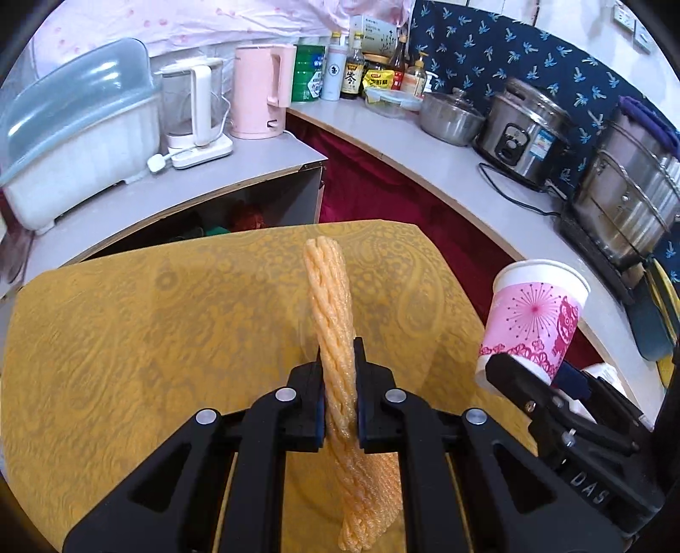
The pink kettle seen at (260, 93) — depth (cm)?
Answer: Around 47.1 centimetres.
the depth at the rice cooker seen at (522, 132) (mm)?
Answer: 450 millimetres, roughly.
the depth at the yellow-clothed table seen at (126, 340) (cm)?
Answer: Looks like 19.3 centimetres.
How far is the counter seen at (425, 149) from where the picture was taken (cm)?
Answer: About 52.6 centimetres from the camera.
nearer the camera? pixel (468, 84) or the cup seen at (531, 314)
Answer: That would be the cup seen at (531, 314).
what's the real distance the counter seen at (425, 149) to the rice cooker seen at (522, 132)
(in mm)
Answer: 268 millimetres or so.
